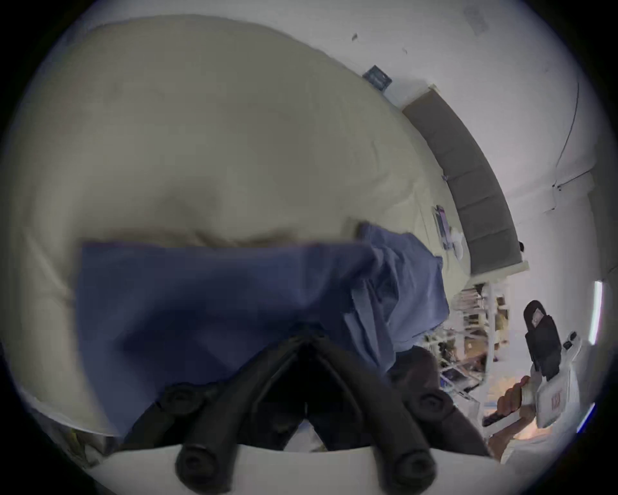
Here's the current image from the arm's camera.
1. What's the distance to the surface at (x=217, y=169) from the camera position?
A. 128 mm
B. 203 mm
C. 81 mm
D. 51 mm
A
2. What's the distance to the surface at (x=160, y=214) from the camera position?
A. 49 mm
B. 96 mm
B
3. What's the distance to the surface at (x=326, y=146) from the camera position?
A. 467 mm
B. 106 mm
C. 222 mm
C
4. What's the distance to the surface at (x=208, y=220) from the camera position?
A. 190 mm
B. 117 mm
B
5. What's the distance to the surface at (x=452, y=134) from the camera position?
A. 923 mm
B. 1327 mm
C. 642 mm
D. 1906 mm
C
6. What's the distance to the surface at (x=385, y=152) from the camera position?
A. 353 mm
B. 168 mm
A
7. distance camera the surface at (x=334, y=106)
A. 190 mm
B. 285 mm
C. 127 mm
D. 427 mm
B
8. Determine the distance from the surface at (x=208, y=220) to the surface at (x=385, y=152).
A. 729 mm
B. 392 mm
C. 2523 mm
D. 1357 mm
B
